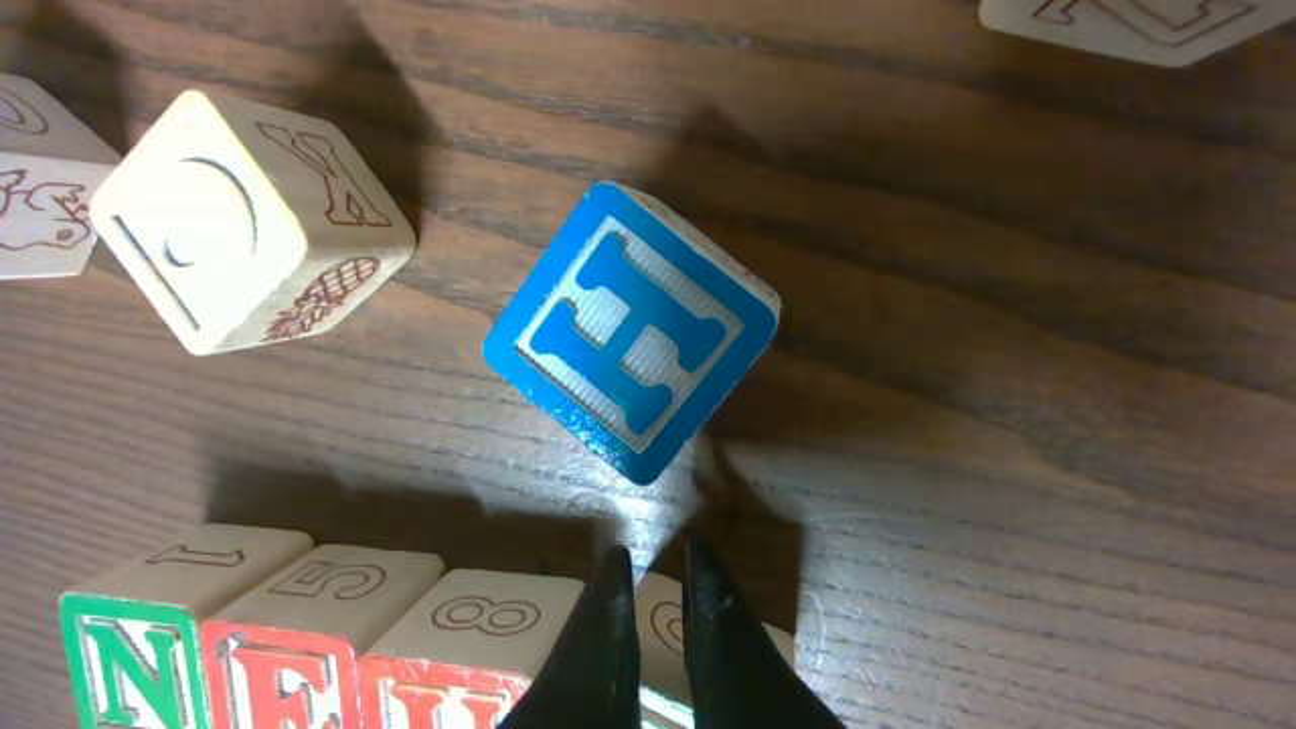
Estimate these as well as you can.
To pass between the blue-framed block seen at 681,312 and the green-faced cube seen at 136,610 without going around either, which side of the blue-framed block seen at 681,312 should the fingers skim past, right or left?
left

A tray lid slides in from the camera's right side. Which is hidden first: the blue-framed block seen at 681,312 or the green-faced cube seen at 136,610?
the blue-framed block

